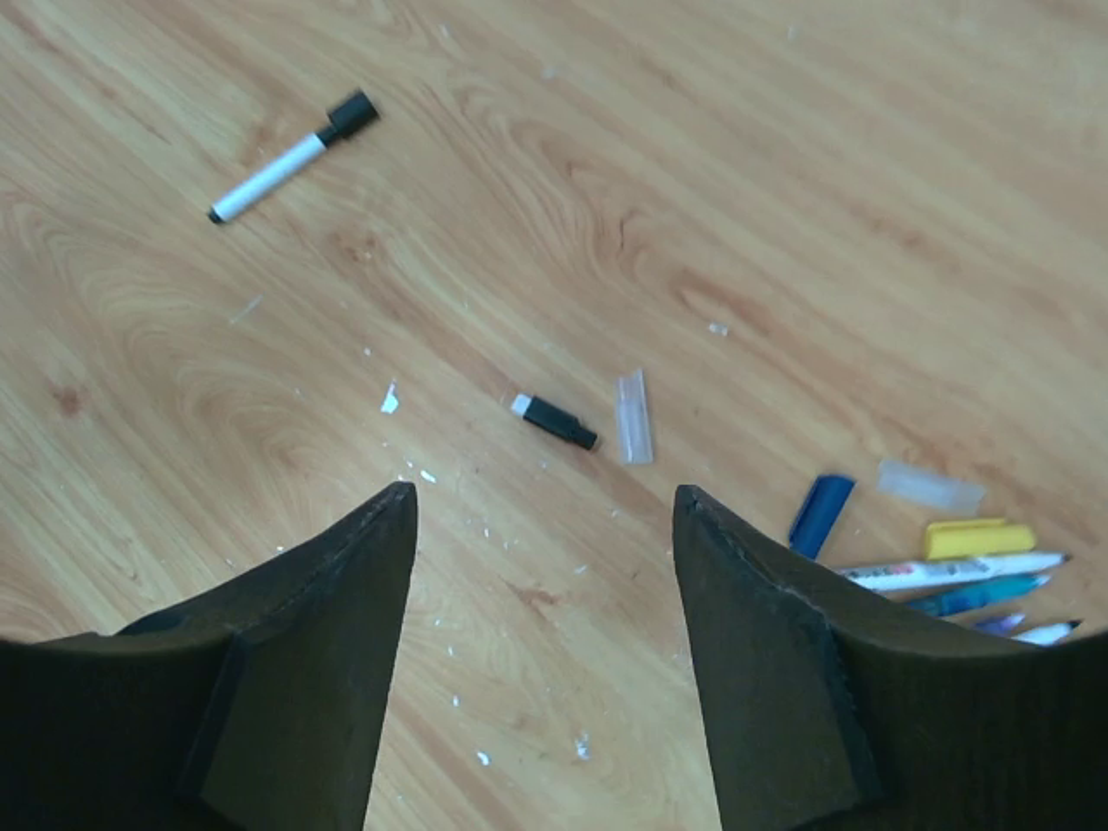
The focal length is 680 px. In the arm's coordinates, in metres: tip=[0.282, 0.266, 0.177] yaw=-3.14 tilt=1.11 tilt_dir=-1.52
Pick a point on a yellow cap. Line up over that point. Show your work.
Yellow cap: pixel (966, 537)
Going straight down, the gripper lands at: (567, 540)
Gap right in the picture ~ 0.167 m
Gap up in the picture ~ 0.000 m
Picture right, in the arm's axes = (cos(yaw), sin(yaw)) = (cos(-3.14), sin(-3.14)) = (-1.000, -0.002)
Picture up, in the arm's axes = (-sin(yaw), cos(yaw)) = (0.002, -1.000)
Move = gap right * picture right + gap up * picture up = 0.167 * (-1.000, -0.002) + 0.000 * (0.002, -1.000) = (-0.167, 0.000) m
New position = tip + move = (0.282, 0.266) + (-0.167, 0.000) = (0.115, 0.266) m
Length of the move = sqrt((-0.167)**2 + 0.000**2) = 0.167 m
Already lined up (within 0.02 m)? 0.167 >= 0.02, so no
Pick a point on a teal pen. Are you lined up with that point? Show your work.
Teal pen: pixel (998, 589)
Going straight down, the gripper lands at: (567, 540)
Gap right in the picture ~ 0.177 m
Gap up in the picture ~ -0.020 m
Picture right, in the arm's axes = (cos(yaw), sin(yaw)) = (cos(-3.14), sin(-3.14)) = (-1.000, -0.002)
Picture up, in the arm's axes = (-sin(yaw), cos(yaw)) = (0.002, -1.000)
Move = gap right * picture right + gap up * picture up = 0.177 * (-1.000, -0.002) + (-0.020) * (0.002, -1.000) = (-0.177, 0.020) m
New position = tip + move = (0.282, 0.266) + (-0.177, 0.020) = (0.105, 0.286) m
Length of the move = sqrt((-0.177)**2 + 0.020**2) = 0.178 m
Lined up (within 0.02 m)? 0.178 >= 0.02, so no
